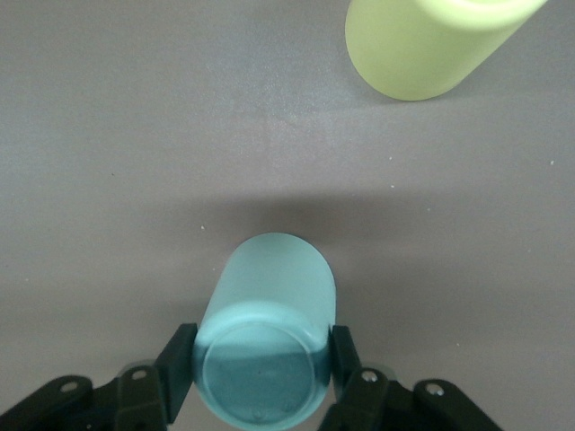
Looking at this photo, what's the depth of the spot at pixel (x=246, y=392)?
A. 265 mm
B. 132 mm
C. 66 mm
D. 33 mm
B. 132 mm
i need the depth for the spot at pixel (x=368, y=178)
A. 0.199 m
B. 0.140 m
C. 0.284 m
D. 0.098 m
A. 0.199 m
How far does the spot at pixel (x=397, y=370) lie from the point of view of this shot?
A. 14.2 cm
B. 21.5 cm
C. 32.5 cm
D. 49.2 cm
B. 21.5 cm
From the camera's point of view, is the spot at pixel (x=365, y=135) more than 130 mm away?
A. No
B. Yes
B. Yes
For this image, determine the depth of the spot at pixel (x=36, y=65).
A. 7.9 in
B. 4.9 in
A. 7.9 in
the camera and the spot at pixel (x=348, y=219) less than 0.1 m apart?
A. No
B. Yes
A. No
